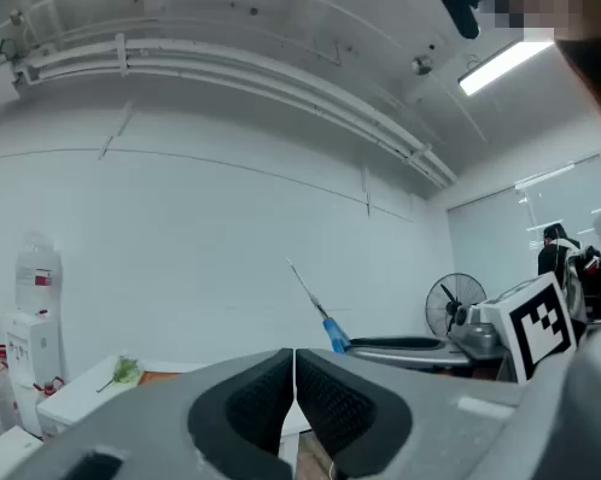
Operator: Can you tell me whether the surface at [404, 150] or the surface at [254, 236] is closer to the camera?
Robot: the surface at [254, 236]
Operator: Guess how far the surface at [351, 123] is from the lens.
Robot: 1.70 m
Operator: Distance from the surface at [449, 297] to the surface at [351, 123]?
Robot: 2.26 m
